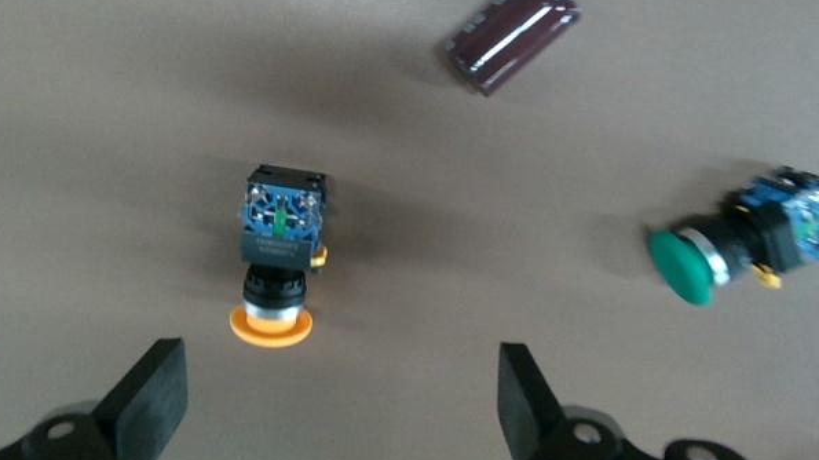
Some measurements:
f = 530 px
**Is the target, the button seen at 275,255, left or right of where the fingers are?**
left

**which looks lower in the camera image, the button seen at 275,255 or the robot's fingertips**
the robot's fingertips

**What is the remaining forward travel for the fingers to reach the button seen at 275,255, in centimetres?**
7.3 centimetres

